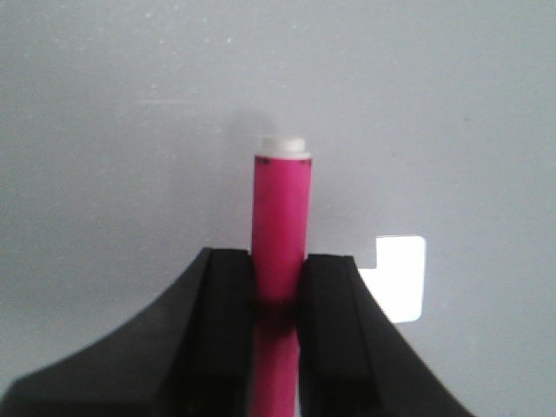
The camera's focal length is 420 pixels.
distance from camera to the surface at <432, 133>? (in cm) Its depth is about 15.8 centimeters.
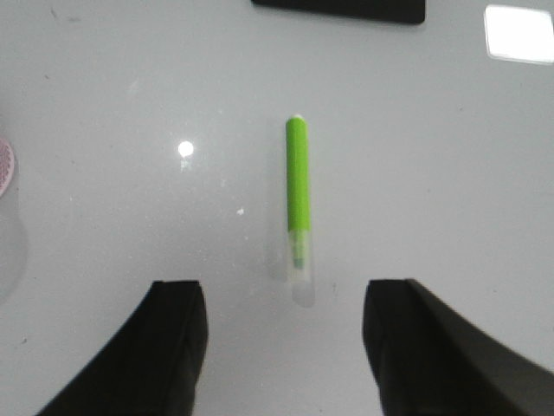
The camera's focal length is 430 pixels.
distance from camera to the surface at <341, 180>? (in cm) Its depth is about 32.5 centimeters.
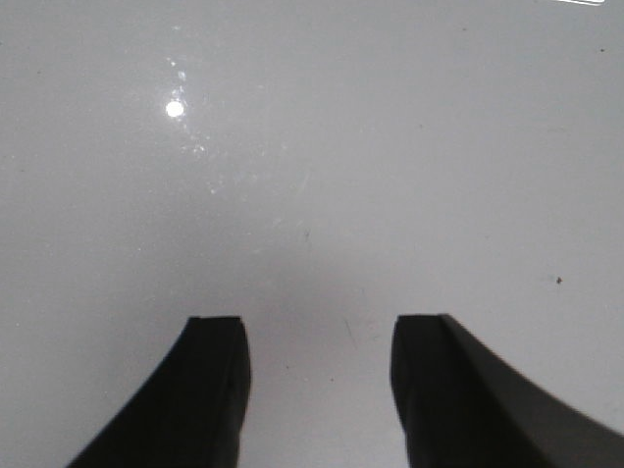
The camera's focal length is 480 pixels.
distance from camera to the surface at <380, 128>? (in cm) Its depth is about 31.1 centimeters.
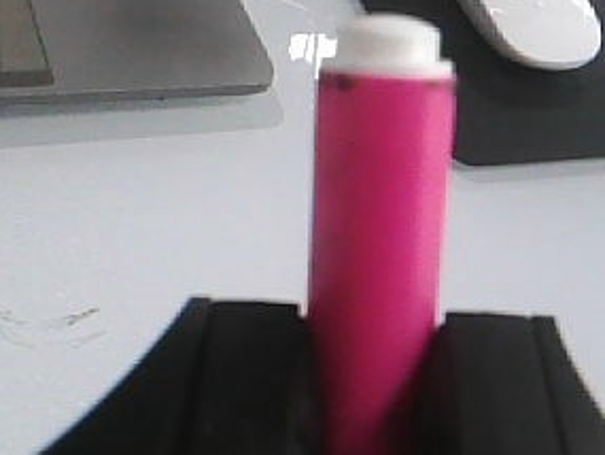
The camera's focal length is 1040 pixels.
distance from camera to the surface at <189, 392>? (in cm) Its depth is about 9.9 centimeters.
